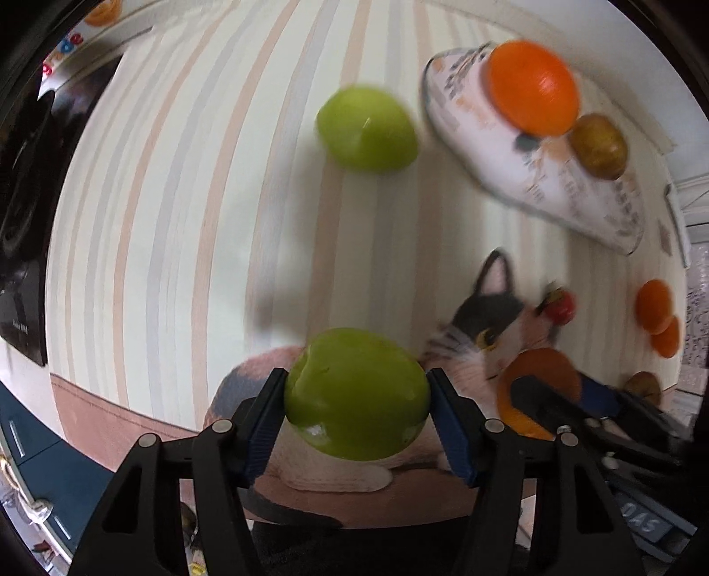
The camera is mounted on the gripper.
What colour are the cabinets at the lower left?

The cabinets are dark blue.

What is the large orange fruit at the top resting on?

A white patterned plate

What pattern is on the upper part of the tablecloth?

Vertical stripes

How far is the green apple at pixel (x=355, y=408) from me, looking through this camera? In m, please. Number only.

0.086

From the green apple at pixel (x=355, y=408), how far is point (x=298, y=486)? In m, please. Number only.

0.120

